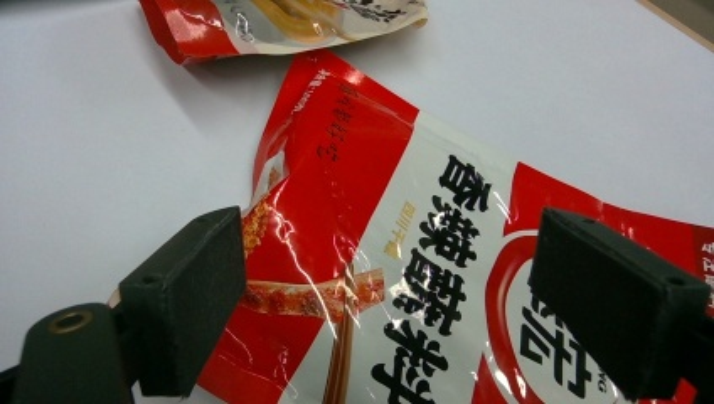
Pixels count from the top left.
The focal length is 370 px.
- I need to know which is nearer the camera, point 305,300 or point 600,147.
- Point 305,300.
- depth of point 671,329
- 0.062 meters.
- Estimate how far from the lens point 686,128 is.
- 0.247 meters.
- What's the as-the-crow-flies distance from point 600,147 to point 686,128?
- 0.087 meters.
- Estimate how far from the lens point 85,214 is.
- 0.130 meters.
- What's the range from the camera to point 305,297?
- 0.112 meters.
